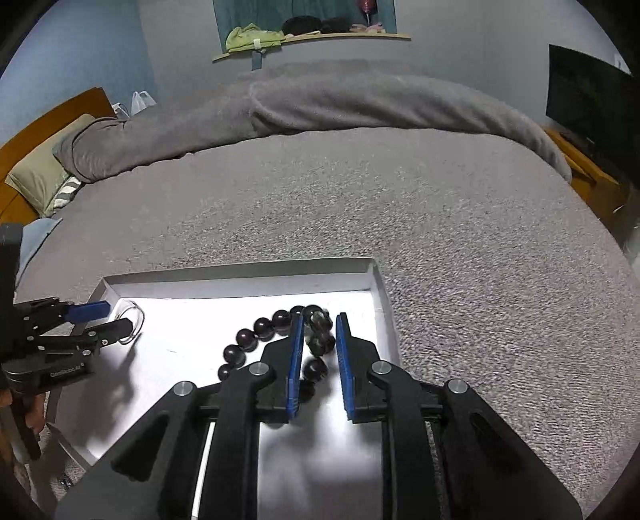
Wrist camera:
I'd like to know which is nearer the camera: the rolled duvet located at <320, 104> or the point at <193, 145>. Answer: The rolled duvet located at <320, 104>
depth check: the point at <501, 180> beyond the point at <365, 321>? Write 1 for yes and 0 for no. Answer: 1
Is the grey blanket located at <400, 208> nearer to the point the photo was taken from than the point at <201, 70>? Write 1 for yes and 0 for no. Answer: 1
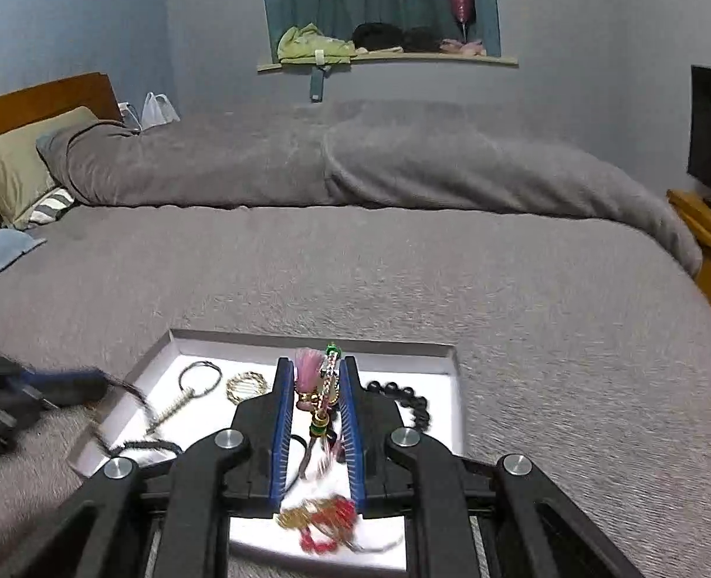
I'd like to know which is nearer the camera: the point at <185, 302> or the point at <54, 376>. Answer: The point at <54, 376>
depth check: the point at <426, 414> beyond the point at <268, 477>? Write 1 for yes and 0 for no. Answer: 1
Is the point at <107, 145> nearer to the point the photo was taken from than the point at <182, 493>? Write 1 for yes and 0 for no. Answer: 0
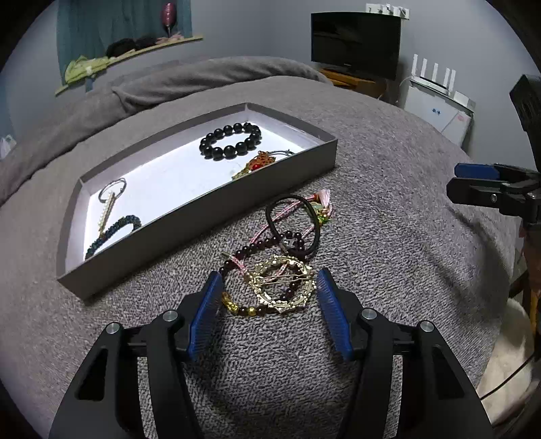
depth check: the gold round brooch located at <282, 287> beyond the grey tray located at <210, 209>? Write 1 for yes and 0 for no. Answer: 0
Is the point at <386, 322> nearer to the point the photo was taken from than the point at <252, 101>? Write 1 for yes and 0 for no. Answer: 1
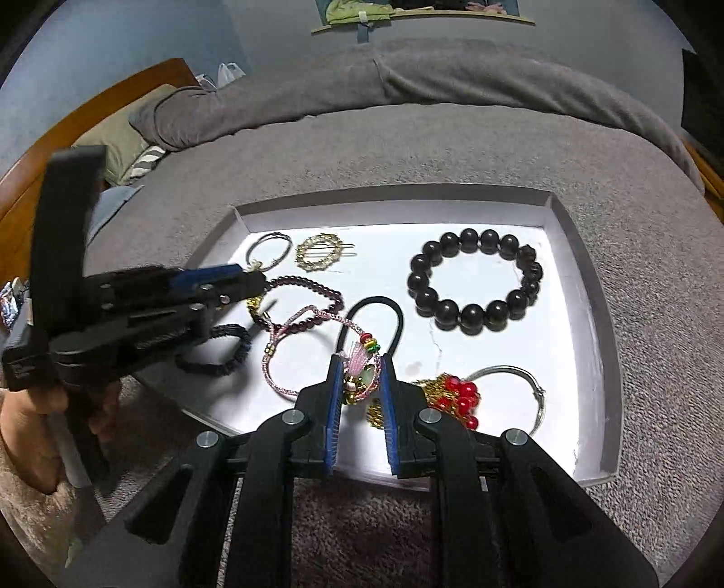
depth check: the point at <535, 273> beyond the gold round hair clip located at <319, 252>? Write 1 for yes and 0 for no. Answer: 0
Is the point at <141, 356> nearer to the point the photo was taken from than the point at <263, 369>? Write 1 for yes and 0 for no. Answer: 1
